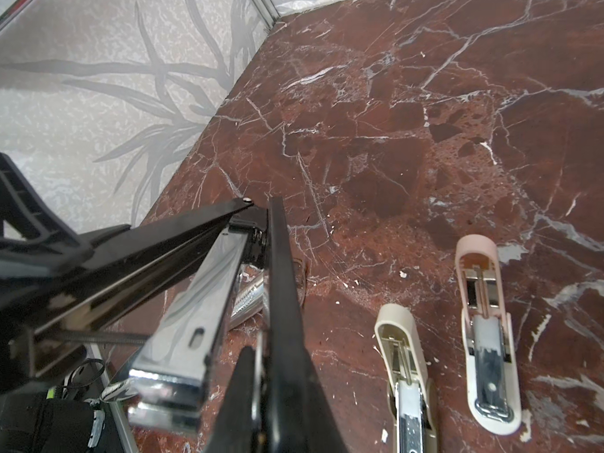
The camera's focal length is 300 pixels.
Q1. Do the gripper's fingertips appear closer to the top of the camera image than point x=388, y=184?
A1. No

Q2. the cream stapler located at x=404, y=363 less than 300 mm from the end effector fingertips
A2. Yes

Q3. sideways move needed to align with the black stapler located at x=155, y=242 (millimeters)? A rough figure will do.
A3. 45 left

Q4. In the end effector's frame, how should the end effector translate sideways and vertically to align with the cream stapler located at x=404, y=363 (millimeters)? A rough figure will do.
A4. 91 right, 101 down

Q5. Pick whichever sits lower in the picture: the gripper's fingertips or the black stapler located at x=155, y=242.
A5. The gripper's fingertips

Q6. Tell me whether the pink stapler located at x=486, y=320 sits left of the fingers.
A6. No

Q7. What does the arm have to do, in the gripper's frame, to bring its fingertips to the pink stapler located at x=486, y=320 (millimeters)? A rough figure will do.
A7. 145 right, 77 down, 78 forward

